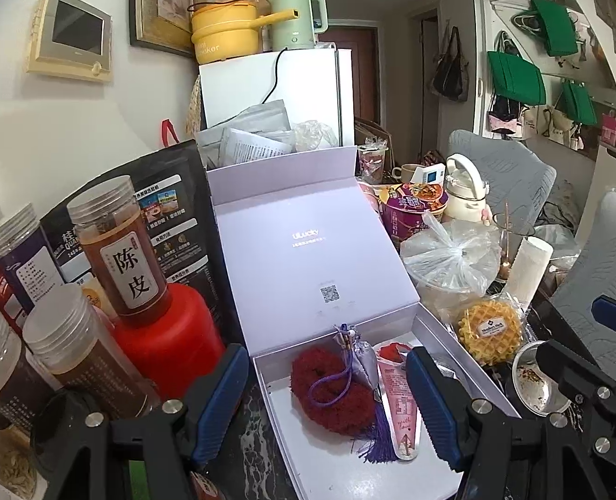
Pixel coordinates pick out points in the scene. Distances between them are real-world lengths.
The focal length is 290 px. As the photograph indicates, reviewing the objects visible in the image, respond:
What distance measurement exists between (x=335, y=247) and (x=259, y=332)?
14.6 centimetres

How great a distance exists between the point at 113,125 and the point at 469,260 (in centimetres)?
65.4

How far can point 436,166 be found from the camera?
2.171 ft

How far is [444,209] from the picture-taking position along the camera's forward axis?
50.5cm

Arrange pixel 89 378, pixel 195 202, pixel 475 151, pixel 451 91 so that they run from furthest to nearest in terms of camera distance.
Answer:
pixel 451 91
pixel 475 151
pixel 195 202
pixel 89 378

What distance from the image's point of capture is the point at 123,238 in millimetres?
180

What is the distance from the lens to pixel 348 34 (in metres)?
2.931

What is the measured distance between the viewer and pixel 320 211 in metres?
0.403

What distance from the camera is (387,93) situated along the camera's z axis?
313.8cm

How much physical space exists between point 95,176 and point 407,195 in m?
0.567

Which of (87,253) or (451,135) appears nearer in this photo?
(87,253)

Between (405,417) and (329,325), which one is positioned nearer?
(405,417)

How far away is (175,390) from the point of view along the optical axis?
8.72 inches

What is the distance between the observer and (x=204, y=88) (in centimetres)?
80.1

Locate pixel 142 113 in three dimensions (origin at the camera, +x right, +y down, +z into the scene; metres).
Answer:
(-0.399, -0.334, 0.548)

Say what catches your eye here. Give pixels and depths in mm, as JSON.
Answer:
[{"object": "white box", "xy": [278, 368], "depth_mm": 314}, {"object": "red scrunchie", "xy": [325, 394], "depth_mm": 255}, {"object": "purple tasselled sachet", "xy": [365, 371], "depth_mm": 271}, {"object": "pink cone packet", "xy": [397, 401], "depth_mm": 273}, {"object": "table", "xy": [250, 494], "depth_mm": 205}]

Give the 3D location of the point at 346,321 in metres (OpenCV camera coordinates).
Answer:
(0.045, 0.083, 0.322)

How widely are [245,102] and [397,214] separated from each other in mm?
657
